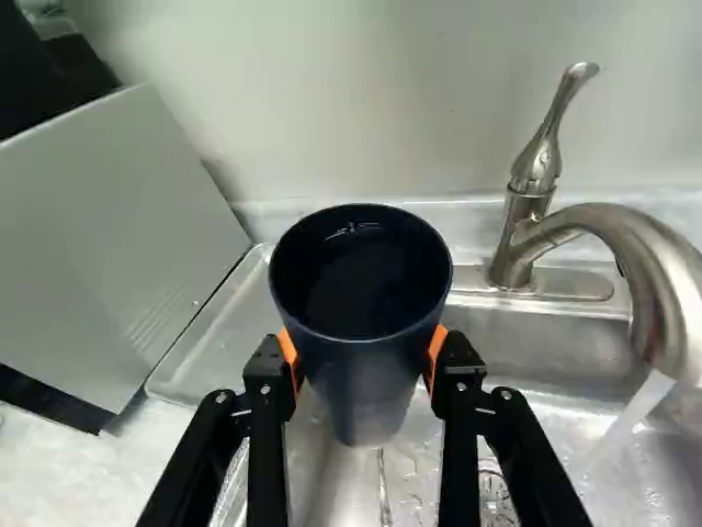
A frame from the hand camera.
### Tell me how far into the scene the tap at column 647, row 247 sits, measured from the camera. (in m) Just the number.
0.151

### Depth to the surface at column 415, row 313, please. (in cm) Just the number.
14.4

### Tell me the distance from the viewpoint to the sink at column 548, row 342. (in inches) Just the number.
15.2

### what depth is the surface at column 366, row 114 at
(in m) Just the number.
0.374

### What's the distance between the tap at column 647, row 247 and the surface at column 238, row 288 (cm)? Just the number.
54.1

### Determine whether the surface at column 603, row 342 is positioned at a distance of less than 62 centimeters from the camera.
Yes

